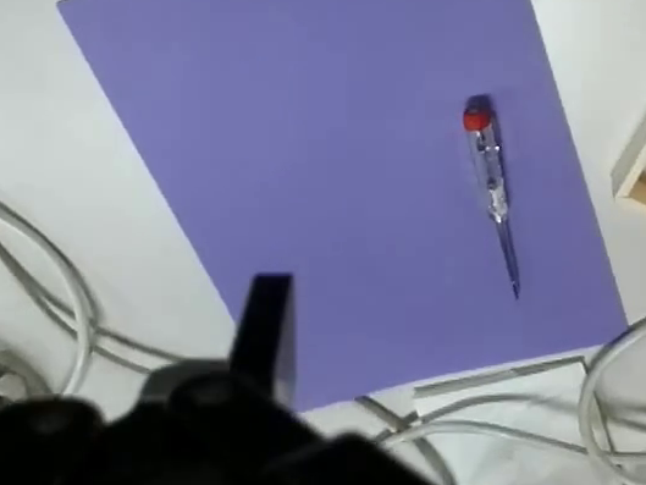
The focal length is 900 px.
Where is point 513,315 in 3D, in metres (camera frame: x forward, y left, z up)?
(0.598, -0.129, -0.049)

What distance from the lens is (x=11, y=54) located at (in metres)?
0.553

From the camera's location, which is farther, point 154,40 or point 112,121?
point 112,121

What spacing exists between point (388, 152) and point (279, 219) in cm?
9.0

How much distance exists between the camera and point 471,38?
49.4cm

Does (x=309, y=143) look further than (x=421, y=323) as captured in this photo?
No

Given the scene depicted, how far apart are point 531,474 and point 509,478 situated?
18 millimetres

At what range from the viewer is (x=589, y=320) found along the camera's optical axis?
1.930 feet

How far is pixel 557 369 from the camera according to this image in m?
0.617

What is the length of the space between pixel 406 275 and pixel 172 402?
484 mm

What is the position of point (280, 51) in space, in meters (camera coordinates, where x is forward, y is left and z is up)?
(0.519, 0.024, 0.111)

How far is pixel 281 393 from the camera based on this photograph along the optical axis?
0.138 meters

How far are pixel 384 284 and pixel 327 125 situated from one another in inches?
4.80

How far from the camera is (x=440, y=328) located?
615 millimetres

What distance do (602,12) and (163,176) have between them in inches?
11.37

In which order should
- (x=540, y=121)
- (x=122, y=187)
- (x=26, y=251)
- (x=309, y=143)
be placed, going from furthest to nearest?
(x=26, y=251) > (x=122, y=187) > (x=309, y=143) > (x=540, y=121)

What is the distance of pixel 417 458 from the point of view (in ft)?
2.252

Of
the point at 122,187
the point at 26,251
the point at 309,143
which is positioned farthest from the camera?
the point at 26,251

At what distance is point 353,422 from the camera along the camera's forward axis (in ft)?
2.234

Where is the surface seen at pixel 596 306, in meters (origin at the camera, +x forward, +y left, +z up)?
(0.581, -0.180, -0.042)

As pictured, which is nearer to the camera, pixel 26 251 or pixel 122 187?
pixel 122 187

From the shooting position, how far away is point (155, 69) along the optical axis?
21.26 inches

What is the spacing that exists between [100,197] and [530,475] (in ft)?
1.236
